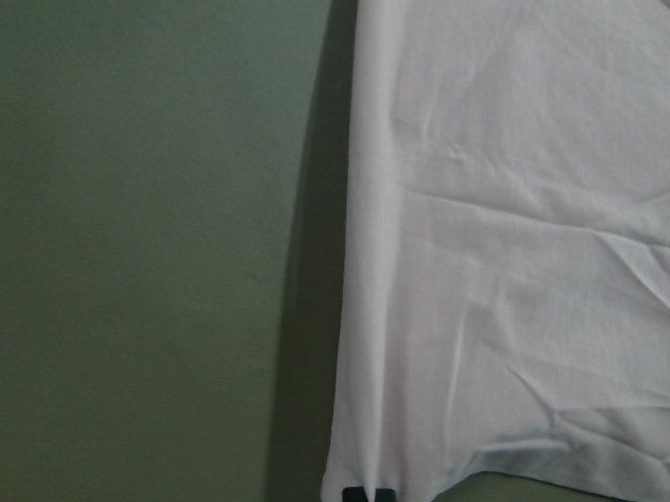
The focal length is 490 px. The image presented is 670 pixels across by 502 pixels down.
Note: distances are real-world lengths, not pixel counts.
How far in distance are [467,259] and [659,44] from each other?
0.462ft

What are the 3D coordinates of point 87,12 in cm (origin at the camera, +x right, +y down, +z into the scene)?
(-8.4, -8.1, 16.7)

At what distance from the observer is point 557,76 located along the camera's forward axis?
0.689 ft

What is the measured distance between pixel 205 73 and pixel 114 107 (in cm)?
3.3

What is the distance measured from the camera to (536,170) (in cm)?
20.5

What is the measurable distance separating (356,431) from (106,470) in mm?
83

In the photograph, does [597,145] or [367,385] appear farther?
[597,145]

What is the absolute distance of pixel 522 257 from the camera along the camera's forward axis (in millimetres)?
200

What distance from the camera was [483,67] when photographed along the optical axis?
0.20m

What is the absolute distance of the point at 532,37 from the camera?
208 millimetres

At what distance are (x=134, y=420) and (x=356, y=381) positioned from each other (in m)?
0.07

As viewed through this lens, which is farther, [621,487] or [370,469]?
[621,487]

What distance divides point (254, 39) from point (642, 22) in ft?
0.58

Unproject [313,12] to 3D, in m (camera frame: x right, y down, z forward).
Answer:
(-0.008, -0.089, 0.185)

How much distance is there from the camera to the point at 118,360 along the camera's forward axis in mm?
163

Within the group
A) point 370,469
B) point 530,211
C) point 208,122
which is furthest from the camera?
point 530,211

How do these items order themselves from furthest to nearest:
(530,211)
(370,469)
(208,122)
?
(530,211) → (208,122) → (370,469)

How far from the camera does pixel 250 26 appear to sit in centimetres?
17.9

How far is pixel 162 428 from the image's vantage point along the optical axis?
165 millimetres

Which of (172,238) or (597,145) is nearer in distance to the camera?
(172,238)

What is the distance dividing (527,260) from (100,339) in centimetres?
16.2

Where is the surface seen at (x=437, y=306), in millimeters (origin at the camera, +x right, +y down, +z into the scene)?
(40, 21, 190)

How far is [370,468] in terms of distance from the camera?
0.495 ft
